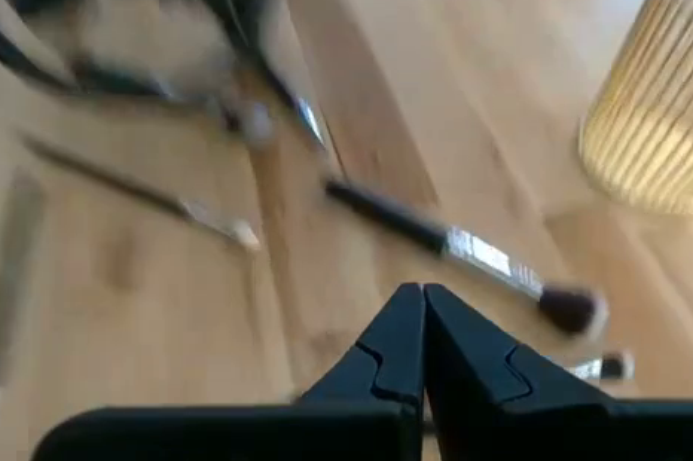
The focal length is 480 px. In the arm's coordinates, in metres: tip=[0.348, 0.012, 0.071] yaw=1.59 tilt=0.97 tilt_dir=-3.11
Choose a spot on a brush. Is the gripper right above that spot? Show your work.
Brush: pixel (470, 253)
Going straight down, the gripper lands at: (412, 406)
Error right in the picture: about 0.027 m
Error up in the picture: about 0.063 m
Picture right, in the arm's axes = (cos(yaw), sin(yaw)) = (cos(1.59), sin(1.59)) = (-0.019, 1.000)
Picture up, in the arm's axes = (-sin(yaw), cos(yaw)) = (-1.000, -0.019)
Move = error right * picture right + error up * picture up = 0.027 * (-0.019, 1.000) + 0.063 * (-1.000, -0.019) = (-0.064, 0.026) m
Target = tip + move = (0.348, 0.012) + (-0.064, 0.026) = (0.284, 0.038) m
Length of the move = sqrt((-0.064)^2 + 0.026^2) = 0.069 m
Lined up (within 0.02 m)? 0.069 >= 0.02, so no
